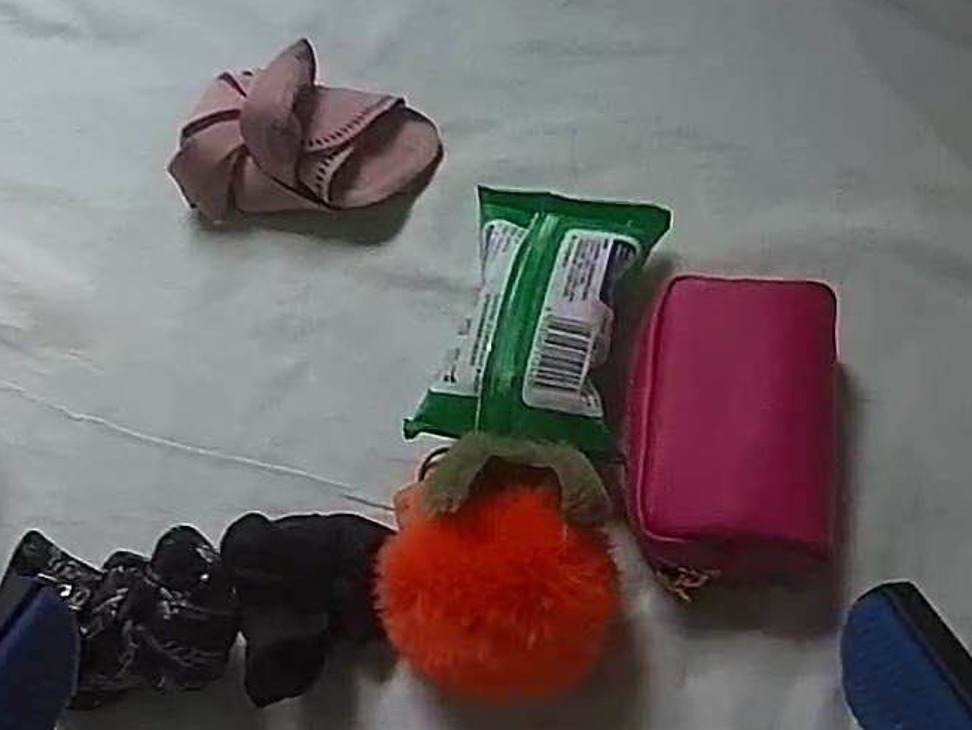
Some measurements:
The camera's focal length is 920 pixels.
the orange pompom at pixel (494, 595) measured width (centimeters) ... 7.4
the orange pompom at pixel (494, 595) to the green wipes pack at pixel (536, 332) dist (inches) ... 3.8
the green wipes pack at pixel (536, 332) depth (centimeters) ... 30.8
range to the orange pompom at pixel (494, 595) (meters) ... 0.250
